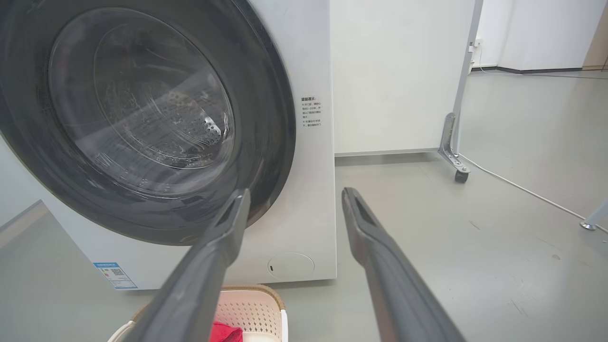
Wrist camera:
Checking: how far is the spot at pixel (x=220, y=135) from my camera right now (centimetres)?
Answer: About 42.2 cm from the camera.
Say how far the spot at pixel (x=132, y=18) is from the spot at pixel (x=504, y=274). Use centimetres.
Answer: About 92.2 cm apart.
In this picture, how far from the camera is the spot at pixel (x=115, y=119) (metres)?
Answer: The spot at pixel (x=115, y=119) sits about 0.418 m away.
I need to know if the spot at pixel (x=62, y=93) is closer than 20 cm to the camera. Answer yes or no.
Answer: No
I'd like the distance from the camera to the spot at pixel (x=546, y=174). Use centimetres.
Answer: Maybe 91.2 cm.
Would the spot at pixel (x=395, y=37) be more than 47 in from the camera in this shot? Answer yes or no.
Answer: No
